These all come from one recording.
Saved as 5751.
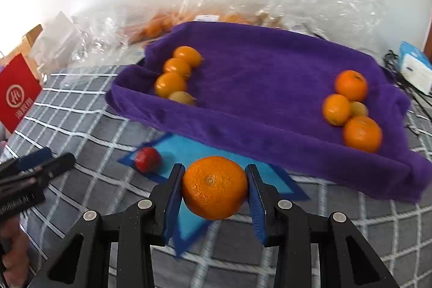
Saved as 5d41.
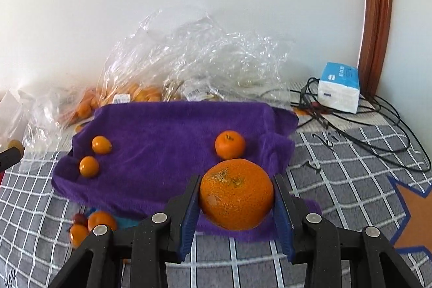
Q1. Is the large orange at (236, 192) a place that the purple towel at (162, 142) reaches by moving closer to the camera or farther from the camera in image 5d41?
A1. closer

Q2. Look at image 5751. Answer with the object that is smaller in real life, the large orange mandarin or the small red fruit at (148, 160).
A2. small red fruit

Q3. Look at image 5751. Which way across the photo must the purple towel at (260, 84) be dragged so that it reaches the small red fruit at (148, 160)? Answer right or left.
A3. left

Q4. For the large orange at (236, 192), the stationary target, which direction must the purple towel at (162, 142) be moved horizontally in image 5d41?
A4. right

